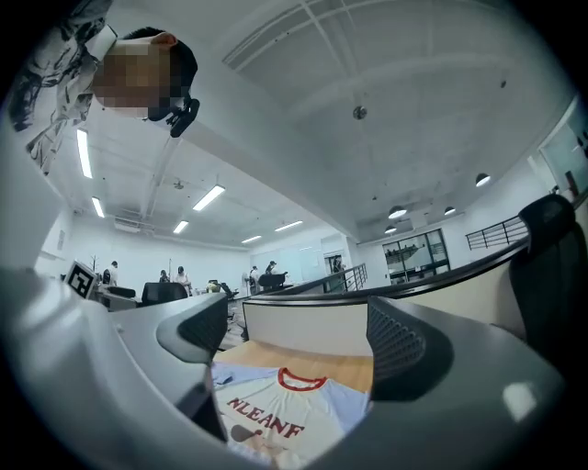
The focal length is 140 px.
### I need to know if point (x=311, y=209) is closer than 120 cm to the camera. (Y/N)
N.

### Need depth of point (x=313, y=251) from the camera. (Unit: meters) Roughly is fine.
It's about 5.38 m away.

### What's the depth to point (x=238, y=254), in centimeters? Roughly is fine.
I'd estimate 650 cm.

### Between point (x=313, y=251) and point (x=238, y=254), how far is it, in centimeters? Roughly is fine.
I get 371 cm.

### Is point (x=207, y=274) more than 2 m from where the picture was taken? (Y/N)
Y.

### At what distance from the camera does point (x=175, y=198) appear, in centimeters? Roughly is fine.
It's about 344 cm away.

